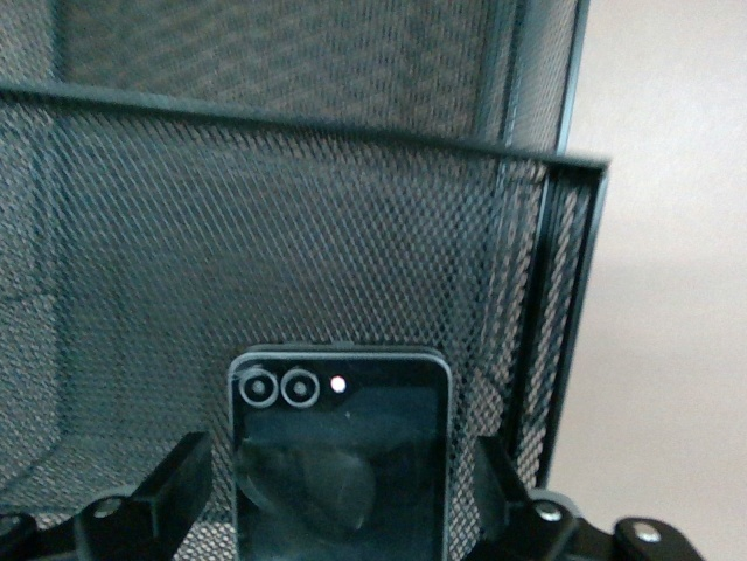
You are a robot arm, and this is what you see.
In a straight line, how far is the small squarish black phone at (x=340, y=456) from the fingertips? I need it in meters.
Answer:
0.019 m
